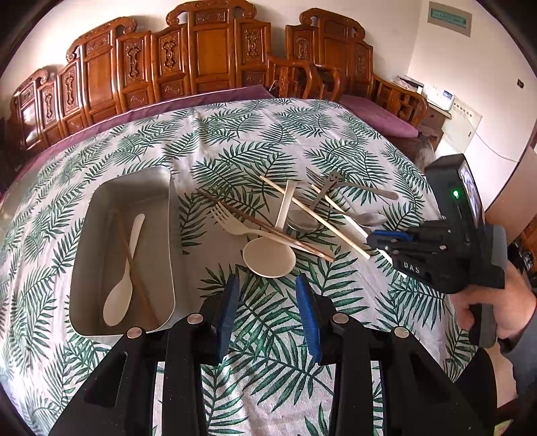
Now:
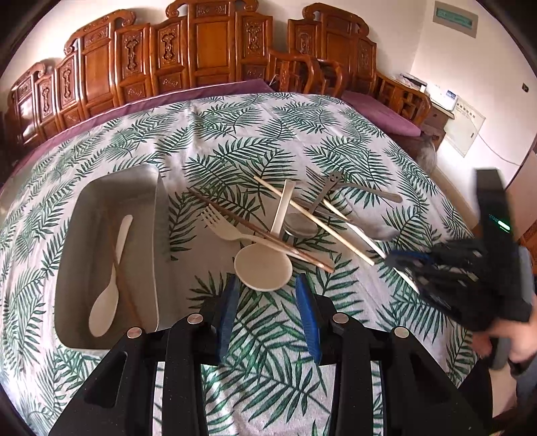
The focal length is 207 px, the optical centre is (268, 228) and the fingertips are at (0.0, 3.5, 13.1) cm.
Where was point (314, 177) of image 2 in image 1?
[314, 178]
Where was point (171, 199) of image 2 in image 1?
[181, 199]
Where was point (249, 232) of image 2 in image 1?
[256, 227]
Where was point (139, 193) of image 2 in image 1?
[148, 195]
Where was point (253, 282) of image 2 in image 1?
[260, 271]
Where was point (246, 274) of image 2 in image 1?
[254, 264]
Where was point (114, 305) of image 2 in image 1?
[128, 297]
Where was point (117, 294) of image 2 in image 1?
[131, 287]
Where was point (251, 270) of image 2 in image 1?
[258, 260]
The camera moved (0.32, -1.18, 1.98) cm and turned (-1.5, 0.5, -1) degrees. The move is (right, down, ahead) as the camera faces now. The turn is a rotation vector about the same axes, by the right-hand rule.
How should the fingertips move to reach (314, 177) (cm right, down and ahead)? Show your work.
Match in image 1: (314, 178)
Lens distortion: small
Without the rotation = (314, 178) rotated by (1.5, -0.5, 1) degrees = (313, 173)
Disparity in y = 173 - 177 = -4 px, too small to triangulate
Depth by eye ≈ 30.1 cm
Right of the camera ≈ 7.0 cm
Down from the camera ≈ -7.6 cm
Offset = (right, down, depth) - fingertips = (7.0, -7.6, 30.1) - (0.0, 3.5, 13.1) = (7.0, -11.1, 17.0) cm
Would closing now pinch that exact spot? no
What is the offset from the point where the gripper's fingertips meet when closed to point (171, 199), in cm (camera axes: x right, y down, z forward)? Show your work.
Match in image 1: (181, 199)
Lens distortion: small
Without the rotation = (181, 199) rotated by (1.5, -0.5, 1) degrees = (179, 192)
Disparity in x = 179 - 171 = 8 px, too small to triangulate
Depth by eye ≈ 25.2 cm
Right of the camera ≈ -12.8 cm
Down from the camera ≈ -3.8 cm
Offset = (right, down, depth) - fingertips = (-12.8, -3.8, 25.2) - (0.0, 3.5, 13.1) = (-12.8, -7.3, 12.1) cm
Would closing now pinch that exact spot? no
